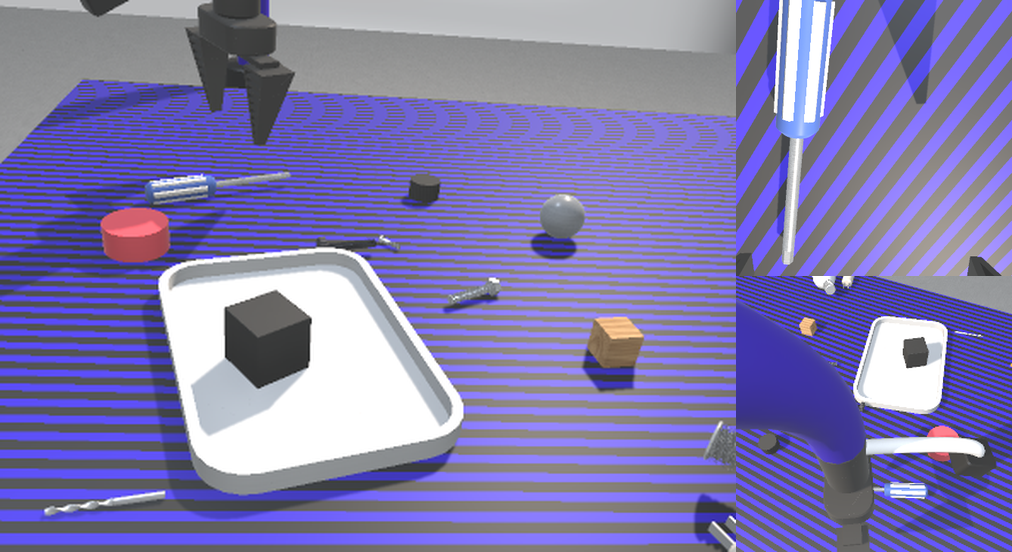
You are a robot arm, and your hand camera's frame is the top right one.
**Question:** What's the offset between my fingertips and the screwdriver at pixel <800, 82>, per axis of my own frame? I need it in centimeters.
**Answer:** left by 3, then up by 7, then forward by 3

